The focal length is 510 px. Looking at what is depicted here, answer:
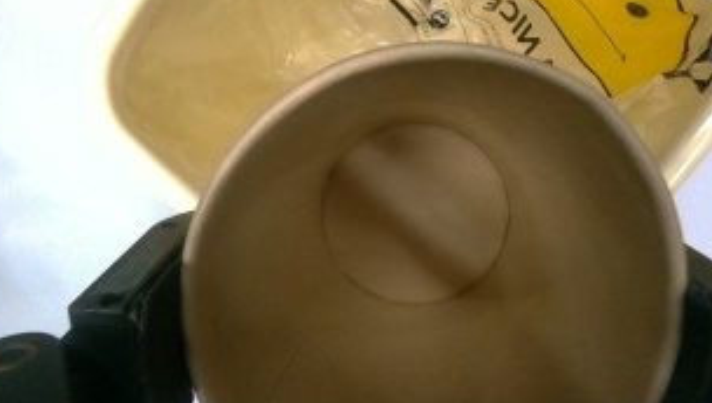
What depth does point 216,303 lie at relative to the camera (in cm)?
8.3

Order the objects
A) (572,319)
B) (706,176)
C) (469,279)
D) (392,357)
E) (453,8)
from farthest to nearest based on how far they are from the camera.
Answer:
(706,176), (453,8), (469,279), (392,357), (572,319)

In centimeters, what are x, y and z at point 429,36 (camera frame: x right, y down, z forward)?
(3.9, -8.7, 27.1)

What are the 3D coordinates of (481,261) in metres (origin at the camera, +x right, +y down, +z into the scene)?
(0.039, 0.019, 0.158)

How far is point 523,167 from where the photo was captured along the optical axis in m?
0.12

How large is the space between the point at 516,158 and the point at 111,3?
0.12 metres

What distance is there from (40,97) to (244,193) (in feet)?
0.91

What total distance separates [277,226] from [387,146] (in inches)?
2.19

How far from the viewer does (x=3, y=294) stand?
300 mm

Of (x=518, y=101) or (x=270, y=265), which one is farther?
(x=270, y=265)

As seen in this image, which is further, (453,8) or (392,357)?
(453,8)

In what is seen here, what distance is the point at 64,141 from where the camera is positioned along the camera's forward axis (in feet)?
0.97

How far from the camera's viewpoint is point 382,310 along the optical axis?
0.15m

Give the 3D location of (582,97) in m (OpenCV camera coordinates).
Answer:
(0.030, -0.014, 0.067)

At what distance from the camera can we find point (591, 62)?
22.4 cm

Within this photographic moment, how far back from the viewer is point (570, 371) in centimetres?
9.0

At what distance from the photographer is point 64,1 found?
293mm

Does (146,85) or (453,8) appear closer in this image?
(146,85)

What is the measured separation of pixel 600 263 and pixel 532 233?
0.04 metres

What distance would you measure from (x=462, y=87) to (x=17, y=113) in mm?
303

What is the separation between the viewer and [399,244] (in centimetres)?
16.1

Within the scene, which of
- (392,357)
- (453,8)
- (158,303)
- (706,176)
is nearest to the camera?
(158,303)

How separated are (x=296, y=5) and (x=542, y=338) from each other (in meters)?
0.20
